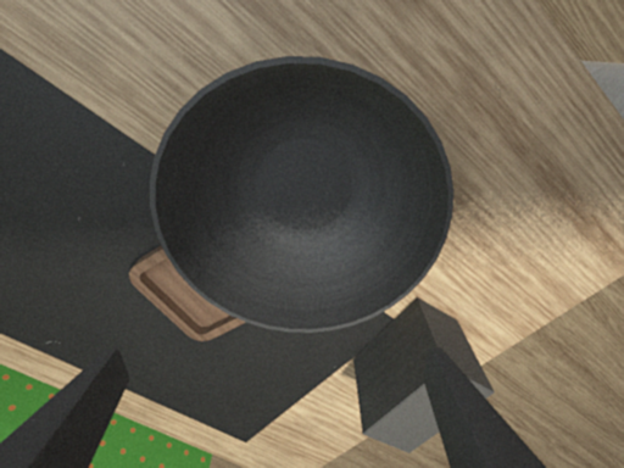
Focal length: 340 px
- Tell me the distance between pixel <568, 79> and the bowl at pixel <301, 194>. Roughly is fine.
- About 7 inches.
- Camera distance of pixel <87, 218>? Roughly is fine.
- About 11 inches.
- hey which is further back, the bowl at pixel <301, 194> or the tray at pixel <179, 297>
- The tray.
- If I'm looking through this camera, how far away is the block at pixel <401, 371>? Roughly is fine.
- About 11 inches.
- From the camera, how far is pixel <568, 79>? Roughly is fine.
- About 9 inches.
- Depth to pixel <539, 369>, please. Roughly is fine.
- About 50 inches.
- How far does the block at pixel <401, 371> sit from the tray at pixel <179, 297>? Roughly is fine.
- About 8 inches.
